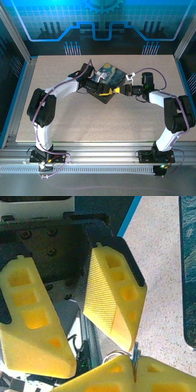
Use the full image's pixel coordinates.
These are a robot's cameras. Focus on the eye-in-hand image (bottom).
From the viewpoint of this photo, the spot at pixel (149, 297) is 42.1 cm away.
From the viewpoint of this photo, the spot at pixel (2, 298) is 12.1 cm away.
From the viewpoint of this photo, the spot at pixel (89, 279) is 16.8 cm away.
